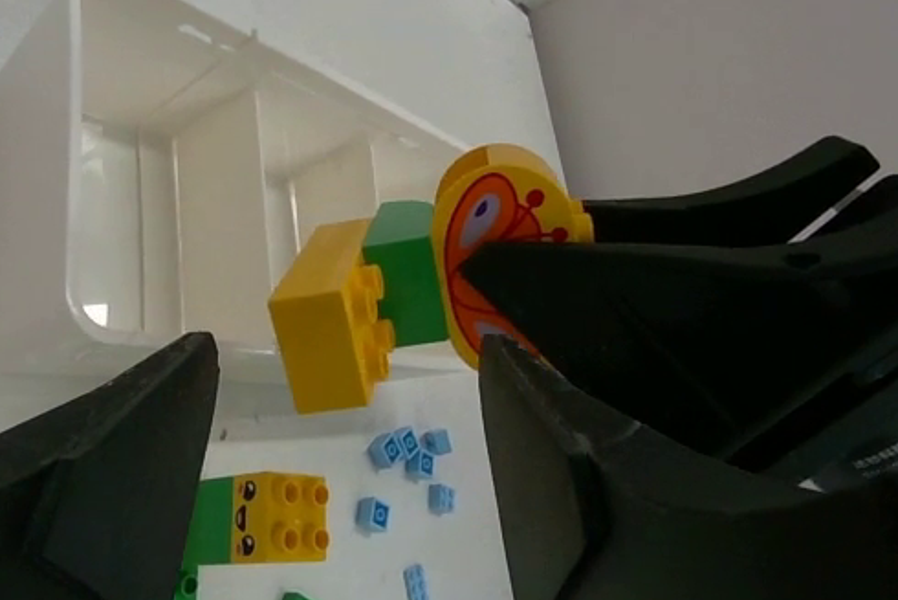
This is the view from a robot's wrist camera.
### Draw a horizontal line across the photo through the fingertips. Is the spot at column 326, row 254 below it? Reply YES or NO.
NO.

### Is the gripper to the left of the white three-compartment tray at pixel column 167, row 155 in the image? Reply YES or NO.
NO

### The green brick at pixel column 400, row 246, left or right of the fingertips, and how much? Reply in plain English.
Around 10 millimeters to the right.

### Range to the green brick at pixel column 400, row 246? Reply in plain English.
Roughly 197 millimeters.

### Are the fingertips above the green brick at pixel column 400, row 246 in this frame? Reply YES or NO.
NO.

